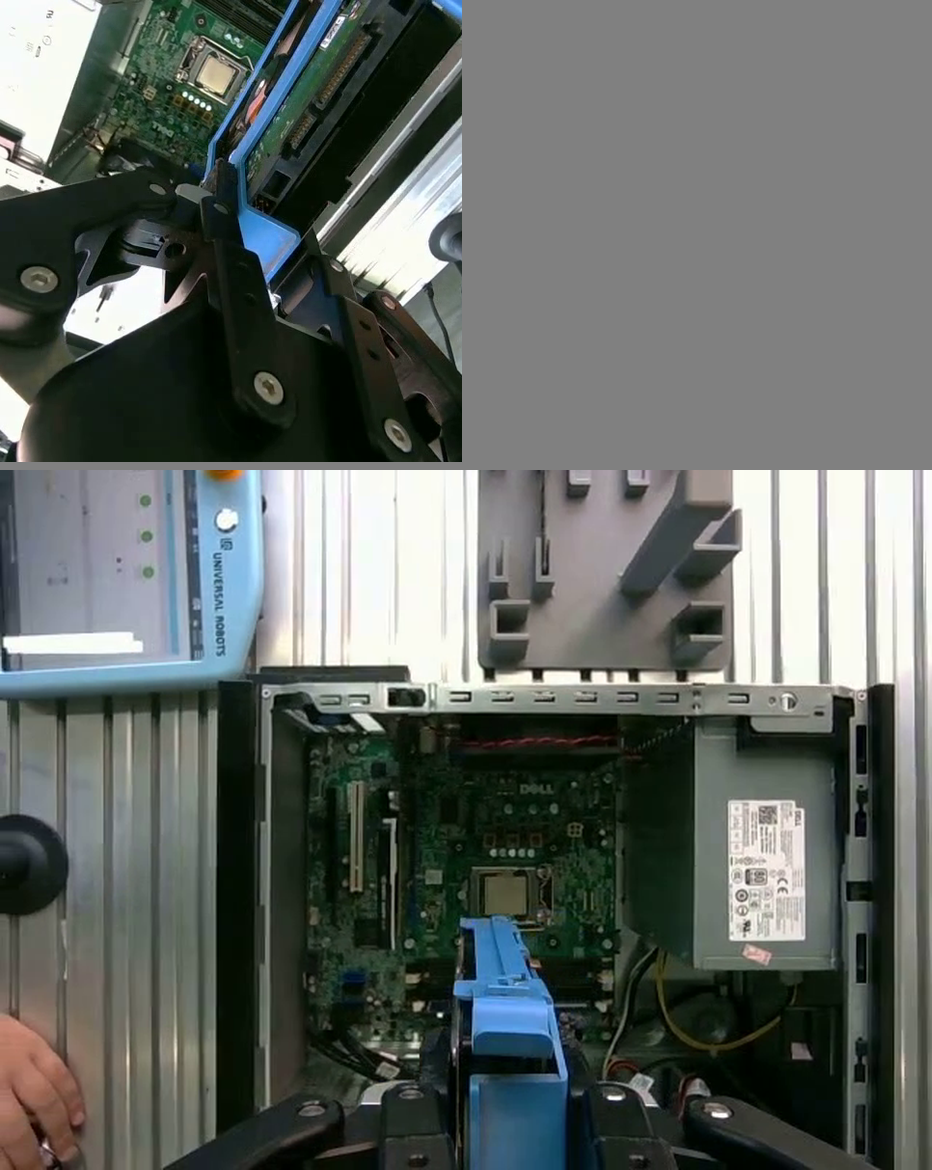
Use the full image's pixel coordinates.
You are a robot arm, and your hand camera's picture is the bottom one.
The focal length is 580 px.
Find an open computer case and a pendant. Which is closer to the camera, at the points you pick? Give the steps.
Open computer case: pixel (240, 909), depth ≈ 30.4 cm
Pendant: pixel (118, 573), depth ≈ 44.6 cm
Depths: 30.4 < 44.6
Closer to the camera: open computer case
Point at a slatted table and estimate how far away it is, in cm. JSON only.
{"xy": [144, 909], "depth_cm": 47.6}
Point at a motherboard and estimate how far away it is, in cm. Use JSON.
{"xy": [483, 837], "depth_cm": 45.5}
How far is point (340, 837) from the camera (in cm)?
45.4
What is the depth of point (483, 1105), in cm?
12.7
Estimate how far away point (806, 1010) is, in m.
0.316
